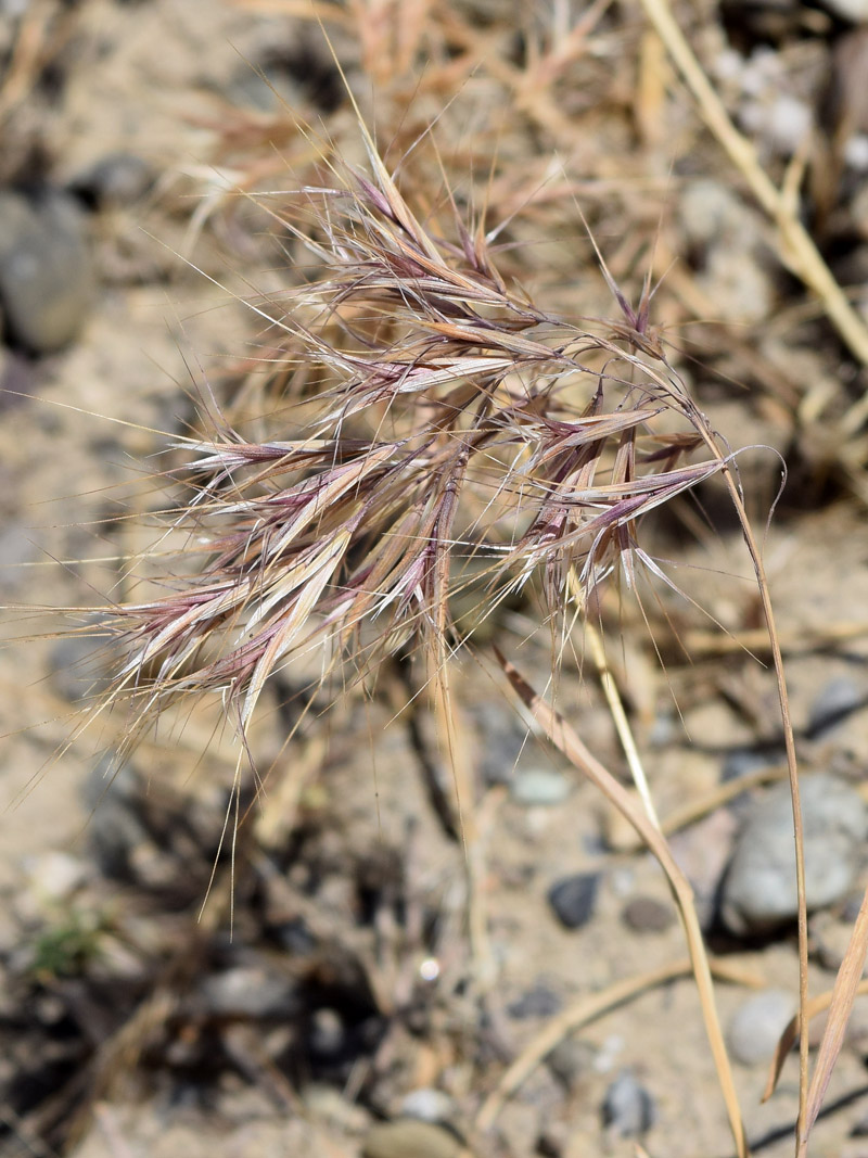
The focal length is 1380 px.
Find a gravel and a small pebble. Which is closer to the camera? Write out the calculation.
Gravel: at (760, 1026), depth ≈ 14.1 cm
Small pebble: at (249, 994), depth ≈ 16.8 cm
Comparison: 14.1 < 16.8
Answer: gravel
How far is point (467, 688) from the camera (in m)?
0.179
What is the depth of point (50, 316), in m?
0.211
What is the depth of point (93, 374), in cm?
21.6
